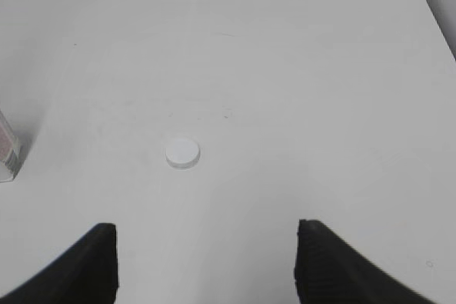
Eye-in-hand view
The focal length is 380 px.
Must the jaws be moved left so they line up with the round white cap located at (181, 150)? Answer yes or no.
yes
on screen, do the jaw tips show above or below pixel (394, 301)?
above
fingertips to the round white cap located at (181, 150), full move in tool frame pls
2.5 cm to the left, then 8.5 cm down, then 30.6 cm forward
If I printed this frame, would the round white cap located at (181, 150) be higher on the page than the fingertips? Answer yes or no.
yes
